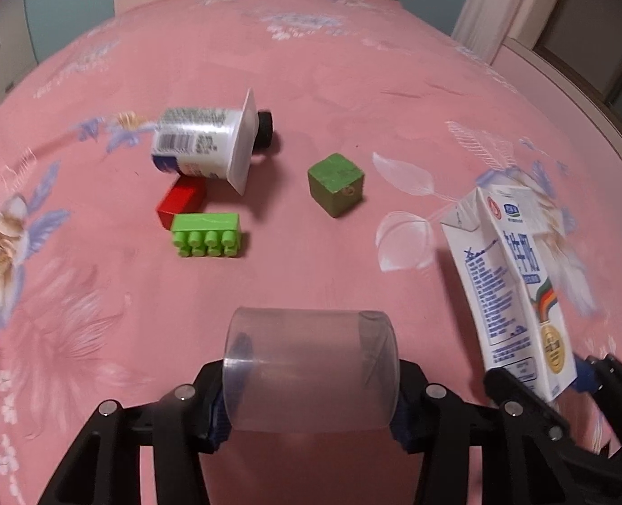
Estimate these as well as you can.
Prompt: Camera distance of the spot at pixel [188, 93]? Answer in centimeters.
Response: 27.2

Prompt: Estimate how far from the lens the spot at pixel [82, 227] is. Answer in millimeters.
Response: 166

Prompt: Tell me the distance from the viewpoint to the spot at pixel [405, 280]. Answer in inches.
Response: 6.9

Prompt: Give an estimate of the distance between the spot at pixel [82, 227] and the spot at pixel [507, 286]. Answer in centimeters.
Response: 29.0

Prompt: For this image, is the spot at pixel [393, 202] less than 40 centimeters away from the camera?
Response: yep

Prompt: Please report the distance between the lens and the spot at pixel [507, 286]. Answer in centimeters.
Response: 10.8

